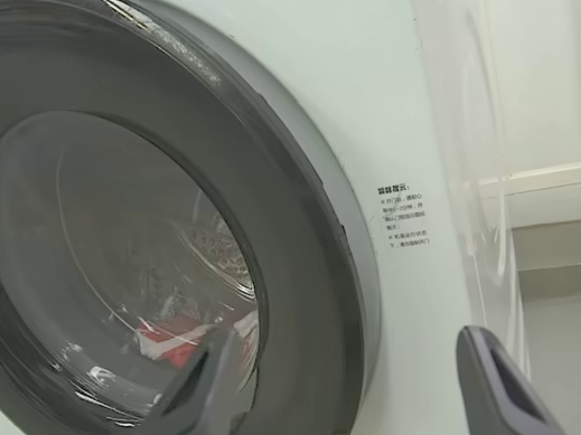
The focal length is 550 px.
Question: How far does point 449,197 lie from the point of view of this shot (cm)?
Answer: Its depth is about 37.7 cm.

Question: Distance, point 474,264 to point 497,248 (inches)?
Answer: It's about 7.5 in.

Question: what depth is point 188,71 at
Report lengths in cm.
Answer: Around 36.1 cm.

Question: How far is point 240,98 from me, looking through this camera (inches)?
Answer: Somewhere near 14.1 in.

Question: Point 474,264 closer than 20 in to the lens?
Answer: yes

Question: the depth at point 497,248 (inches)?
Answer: Looks like 23.1 in.

